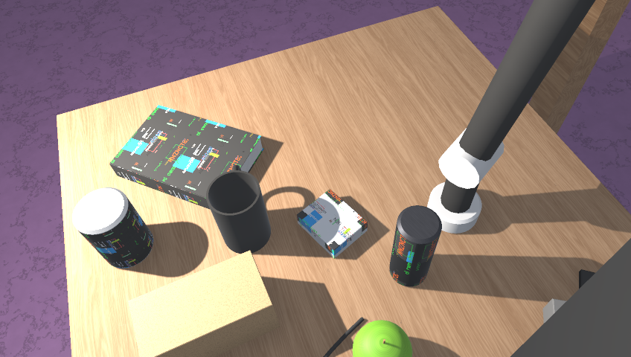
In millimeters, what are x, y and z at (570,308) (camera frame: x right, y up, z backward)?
(147, -75, -270)

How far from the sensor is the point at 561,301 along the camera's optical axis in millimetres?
591

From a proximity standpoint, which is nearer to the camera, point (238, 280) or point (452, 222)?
point (238, 280)

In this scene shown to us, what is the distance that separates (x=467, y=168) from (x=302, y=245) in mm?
265

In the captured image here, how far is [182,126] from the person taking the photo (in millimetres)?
809

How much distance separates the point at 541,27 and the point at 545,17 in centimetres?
1.1

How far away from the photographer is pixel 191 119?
2.680 ft

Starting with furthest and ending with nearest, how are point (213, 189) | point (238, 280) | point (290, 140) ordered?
1. point (290, 140)
2. point (213, 189)
3. point (238, 280)

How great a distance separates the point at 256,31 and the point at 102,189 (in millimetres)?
1921

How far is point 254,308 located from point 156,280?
0.643 feet

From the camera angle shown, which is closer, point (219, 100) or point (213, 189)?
point (213, 189)

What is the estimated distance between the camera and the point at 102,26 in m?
2.503

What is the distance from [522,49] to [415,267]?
0.292 m

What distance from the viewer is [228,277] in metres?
0.587

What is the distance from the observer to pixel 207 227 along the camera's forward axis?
726 mm

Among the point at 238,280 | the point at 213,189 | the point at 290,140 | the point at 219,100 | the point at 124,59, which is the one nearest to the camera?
the point at 238,280

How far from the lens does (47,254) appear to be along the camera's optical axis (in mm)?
1709

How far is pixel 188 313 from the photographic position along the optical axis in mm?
563

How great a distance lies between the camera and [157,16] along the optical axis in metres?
2.527

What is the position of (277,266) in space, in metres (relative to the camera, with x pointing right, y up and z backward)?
(-0.056, -0.128, -0.682)

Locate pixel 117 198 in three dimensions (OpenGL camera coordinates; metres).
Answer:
(-0.266, -0.028, -0.633)

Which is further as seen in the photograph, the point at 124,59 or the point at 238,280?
the point at 124,59

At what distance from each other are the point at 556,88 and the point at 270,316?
1.409m
